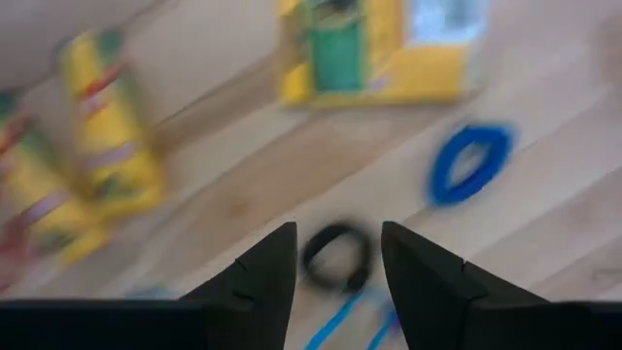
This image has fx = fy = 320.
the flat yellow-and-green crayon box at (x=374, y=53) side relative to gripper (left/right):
right
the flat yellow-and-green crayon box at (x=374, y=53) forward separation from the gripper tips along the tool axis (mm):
90
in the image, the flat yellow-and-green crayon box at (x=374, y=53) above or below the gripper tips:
above
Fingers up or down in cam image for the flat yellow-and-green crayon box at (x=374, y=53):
up
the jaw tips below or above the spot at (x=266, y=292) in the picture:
above
